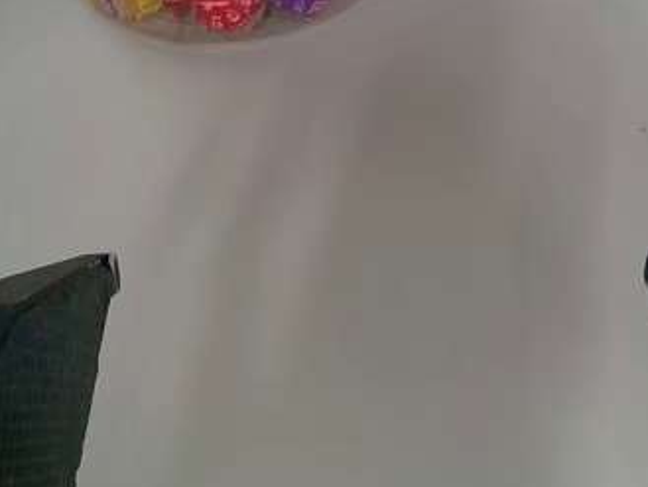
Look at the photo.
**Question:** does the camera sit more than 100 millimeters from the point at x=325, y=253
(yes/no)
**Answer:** yes

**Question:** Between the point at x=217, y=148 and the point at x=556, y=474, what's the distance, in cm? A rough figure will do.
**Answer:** Around 15 centimeters.

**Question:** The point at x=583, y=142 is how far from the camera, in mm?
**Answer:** Maybe 247 millimeters.

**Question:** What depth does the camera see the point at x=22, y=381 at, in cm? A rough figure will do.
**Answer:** That's 7 centimeters.

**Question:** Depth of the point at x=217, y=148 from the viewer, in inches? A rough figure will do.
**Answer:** The depth is 10 inches.

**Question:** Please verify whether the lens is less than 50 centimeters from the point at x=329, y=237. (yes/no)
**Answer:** yes

